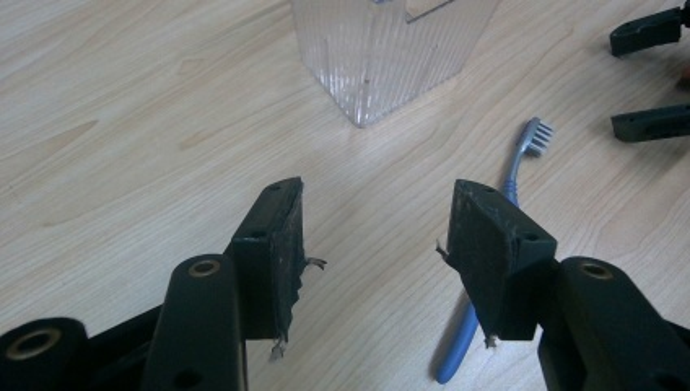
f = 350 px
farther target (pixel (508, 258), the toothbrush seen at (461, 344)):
the toothbrush seen at (461, 344)
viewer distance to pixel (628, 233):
22 cm
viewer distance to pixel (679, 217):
23 cm
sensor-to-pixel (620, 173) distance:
24 cm
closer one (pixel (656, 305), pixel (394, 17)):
pixel (394, 17)
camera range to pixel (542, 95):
26 cm
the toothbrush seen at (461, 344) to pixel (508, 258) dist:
13 cm
